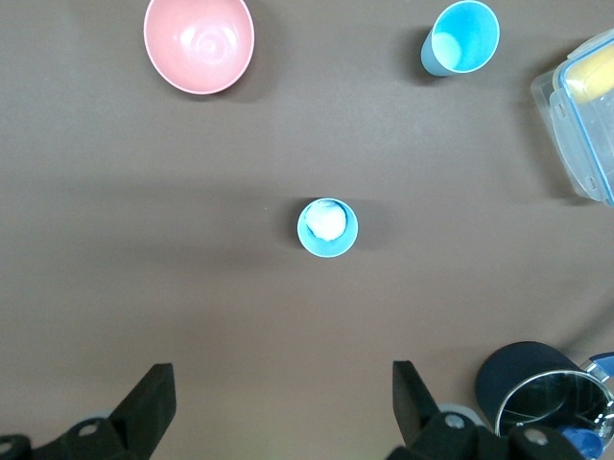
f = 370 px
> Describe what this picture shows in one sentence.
A gripper hovers over a grey-brown surface holding a pink bowl, light blue cups, a clear container with a blue edge and a dark, shiny-lined mug-like vessel.
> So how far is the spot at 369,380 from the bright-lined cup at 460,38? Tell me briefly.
Just about 524 millimetres.
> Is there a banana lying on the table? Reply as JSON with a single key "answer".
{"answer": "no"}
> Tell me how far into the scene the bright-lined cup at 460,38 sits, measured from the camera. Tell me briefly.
Close to 477 millimetres.
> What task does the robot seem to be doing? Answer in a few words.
Possibly picking up or sorting tableware
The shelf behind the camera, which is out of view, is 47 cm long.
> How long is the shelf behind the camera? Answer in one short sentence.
The shelf is 47 cm long.
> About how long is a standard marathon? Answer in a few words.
About 42.2 kilometres
